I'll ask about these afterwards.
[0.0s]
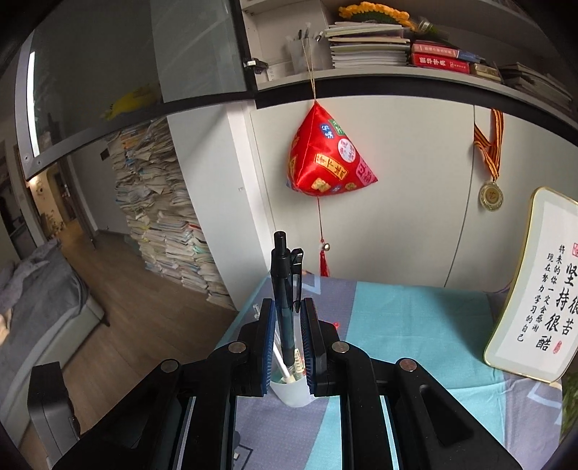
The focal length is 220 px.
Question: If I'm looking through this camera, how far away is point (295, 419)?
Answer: 0.204 m.

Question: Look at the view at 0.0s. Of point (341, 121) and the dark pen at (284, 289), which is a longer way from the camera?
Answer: Point (341, 121).

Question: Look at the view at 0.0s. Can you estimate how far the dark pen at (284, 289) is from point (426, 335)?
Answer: 0.265 m.

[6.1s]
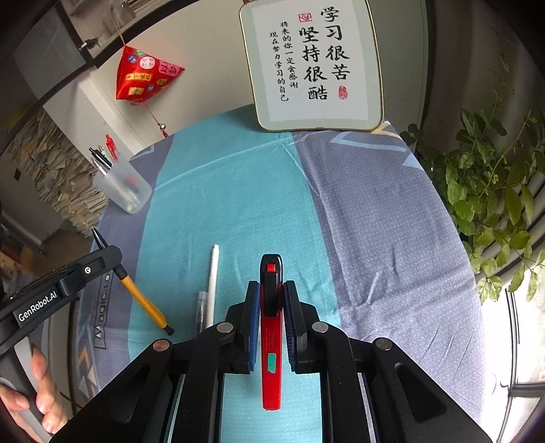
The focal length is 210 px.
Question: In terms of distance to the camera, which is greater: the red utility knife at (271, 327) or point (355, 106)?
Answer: Point (355, 106).

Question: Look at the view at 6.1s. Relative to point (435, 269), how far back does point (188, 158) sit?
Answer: 0.191 m.

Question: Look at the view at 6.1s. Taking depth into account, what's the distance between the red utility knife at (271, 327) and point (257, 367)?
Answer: 0.079 m.

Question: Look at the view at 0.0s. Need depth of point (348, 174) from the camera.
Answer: 0.395 m.

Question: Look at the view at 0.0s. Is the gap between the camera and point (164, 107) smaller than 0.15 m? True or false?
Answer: False.

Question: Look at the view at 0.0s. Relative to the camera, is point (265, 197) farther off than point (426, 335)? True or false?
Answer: True.

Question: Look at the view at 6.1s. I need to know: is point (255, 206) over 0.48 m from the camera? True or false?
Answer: False.

